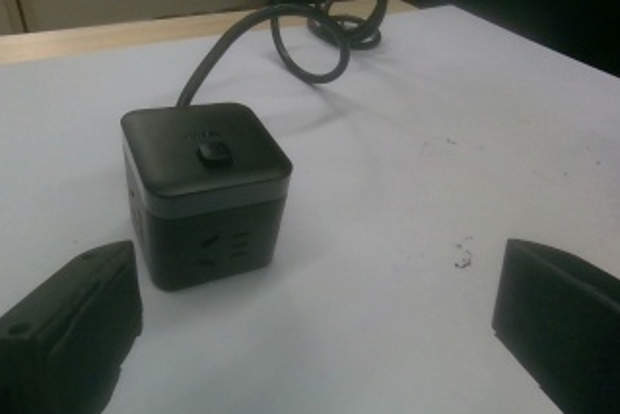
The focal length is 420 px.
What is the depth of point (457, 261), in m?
0.232
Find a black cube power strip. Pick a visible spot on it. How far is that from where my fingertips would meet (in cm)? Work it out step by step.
Where the fingertips would meet: pixel (312, 261), depth ≈ 11.4 cm
Black cube power strip: pixel (208, 164), depth ≈ 16.1 cm
Ahead = object depth - fingertip depth = 16.1 - 11.4 = 4.7 cm
Right of the fingertips ≈ -3.5 cm
Down from the fingertips ≈ -3.4 cm
Total distance = √(ahead² + right² + down²) = √(4.7² + (-3.5)² + (-3.4)²) = 6.8 cm
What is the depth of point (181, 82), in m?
0.321
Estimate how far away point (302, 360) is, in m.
0.175
